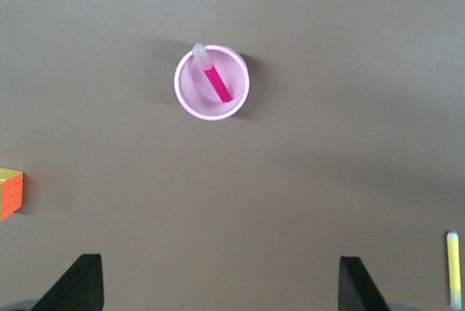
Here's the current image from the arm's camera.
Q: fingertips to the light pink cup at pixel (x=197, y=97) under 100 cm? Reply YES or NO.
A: YES
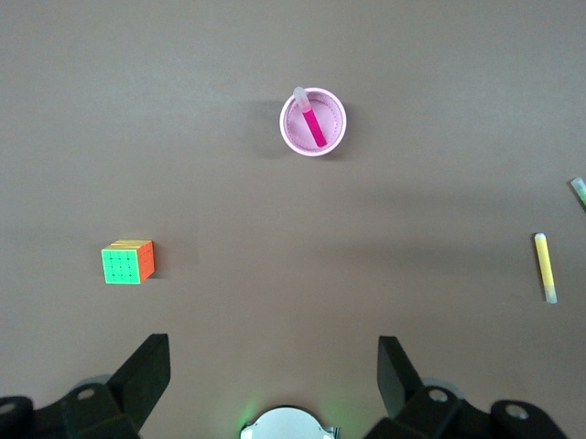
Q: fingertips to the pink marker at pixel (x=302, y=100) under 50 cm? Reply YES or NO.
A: YES
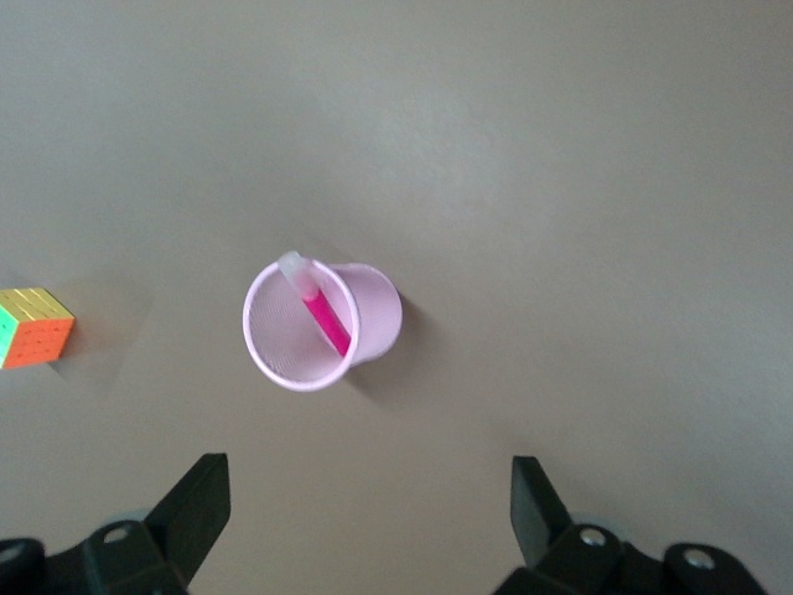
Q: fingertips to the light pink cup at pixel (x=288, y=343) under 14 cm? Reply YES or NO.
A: NO
